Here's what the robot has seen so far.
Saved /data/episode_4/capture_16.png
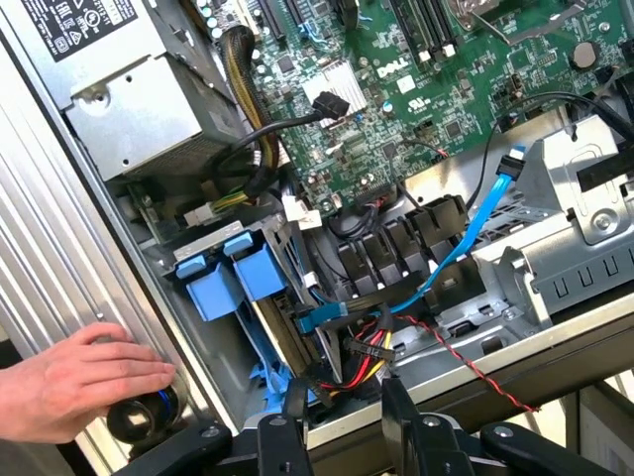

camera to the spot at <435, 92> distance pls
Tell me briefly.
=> It's about 345 mm away.
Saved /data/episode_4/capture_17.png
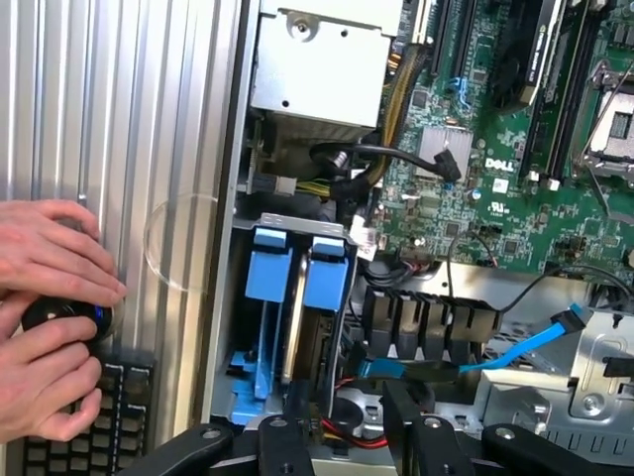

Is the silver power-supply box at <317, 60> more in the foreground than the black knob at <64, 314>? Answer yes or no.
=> yes
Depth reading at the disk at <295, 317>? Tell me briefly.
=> About 225 mm from the camera.
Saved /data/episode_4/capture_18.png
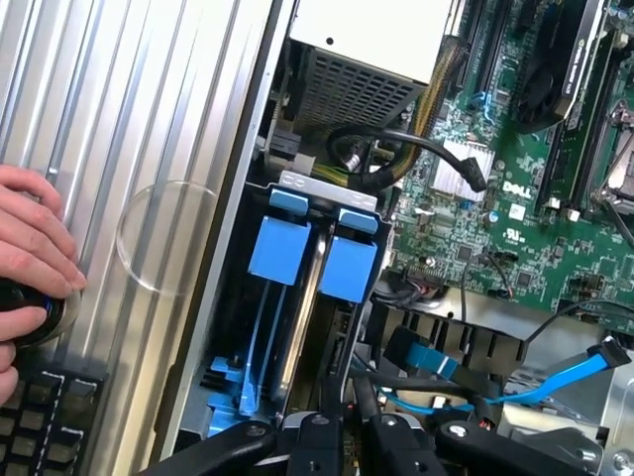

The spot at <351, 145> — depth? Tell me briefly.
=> Around 308 mm.
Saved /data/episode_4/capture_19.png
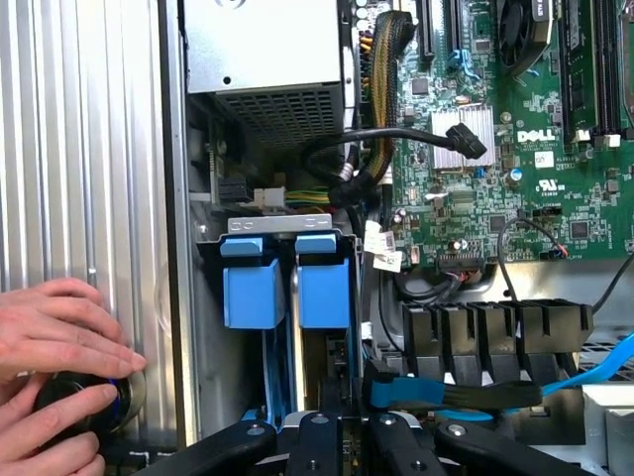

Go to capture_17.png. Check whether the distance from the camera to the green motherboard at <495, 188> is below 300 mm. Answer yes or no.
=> no
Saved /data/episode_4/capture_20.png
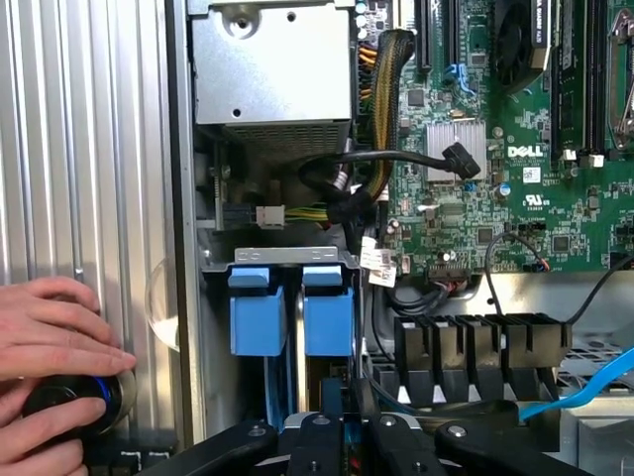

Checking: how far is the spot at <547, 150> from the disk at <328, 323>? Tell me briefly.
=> ~241 mm
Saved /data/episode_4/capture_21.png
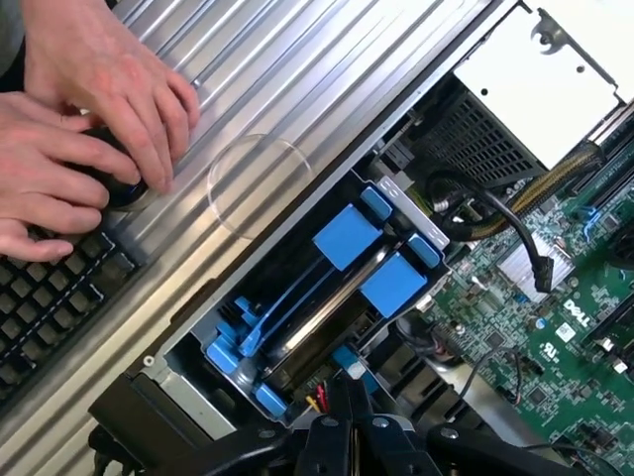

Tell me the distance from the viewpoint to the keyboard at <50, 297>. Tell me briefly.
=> It's 320 mm away.
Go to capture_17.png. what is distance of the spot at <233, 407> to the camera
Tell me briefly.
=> It's roughly 234 mm from the lens.
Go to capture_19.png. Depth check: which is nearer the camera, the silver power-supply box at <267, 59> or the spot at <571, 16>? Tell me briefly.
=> That would be the silver power-supply box at <267, 59>.
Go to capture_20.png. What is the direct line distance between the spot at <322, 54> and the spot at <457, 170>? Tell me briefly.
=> Just about 122 mm.
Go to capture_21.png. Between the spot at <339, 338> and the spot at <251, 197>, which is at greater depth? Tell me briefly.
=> The spot at <251, 197>, it's more distant.
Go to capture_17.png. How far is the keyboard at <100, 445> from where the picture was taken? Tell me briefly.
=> I'd say 359 mm.
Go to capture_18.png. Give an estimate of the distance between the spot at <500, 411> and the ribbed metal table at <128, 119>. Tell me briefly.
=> Looks like 350 mm.
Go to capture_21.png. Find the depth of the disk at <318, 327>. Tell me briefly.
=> It's roughly 195 mm from the lens.
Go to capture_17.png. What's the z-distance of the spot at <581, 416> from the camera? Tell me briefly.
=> The camera is 302 mm from the spot at <581, 416>.
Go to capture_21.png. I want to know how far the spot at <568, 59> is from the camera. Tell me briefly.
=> Its depth is about 172 mm.
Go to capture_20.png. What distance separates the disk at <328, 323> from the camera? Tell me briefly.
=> I'd say 170 mm.
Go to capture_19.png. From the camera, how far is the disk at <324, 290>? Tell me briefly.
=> The disk at <324, 290> sits about 164 mm away.
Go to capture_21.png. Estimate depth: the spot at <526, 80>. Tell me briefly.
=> Roughly 173 mm.
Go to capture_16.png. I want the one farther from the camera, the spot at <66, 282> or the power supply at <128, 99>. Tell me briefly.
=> The spot at <66, 282> is more distant.
